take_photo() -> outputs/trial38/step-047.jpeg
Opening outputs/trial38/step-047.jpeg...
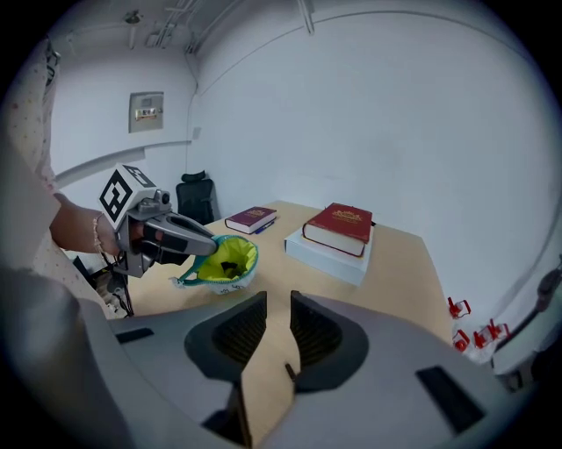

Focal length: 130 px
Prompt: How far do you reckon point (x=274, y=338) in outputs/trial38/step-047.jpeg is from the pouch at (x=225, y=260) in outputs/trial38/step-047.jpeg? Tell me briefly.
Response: They're about 173 mm apart.

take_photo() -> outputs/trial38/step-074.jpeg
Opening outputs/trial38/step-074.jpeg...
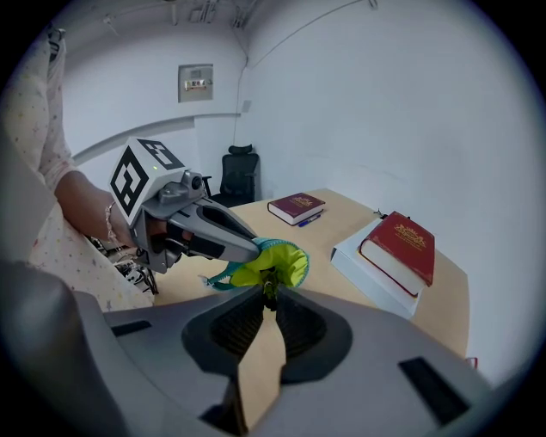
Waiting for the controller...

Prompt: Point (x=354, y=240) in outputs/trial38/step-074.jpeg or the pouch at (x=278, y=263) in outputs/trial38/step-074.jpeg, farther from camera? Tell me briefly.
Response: Looks like point (x=354, y=240) in outputs/trial38/step-074.jpeg.

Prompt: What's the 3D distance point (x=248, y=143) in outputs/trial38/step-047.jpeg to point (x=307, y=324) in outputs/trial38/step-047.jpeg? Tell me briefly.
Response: I'd say 1257 mm.

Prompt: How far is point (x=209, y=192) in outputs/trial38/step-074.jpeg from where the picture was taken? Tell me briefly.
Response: 1474 mm or so.

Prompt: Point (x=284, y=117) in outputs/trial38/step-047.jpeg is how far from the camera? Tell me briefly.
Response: Estimated at 743 mm.

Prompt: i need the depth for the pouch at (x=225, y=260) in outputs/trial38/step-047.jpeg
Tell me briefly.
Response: It's 203 mm away.

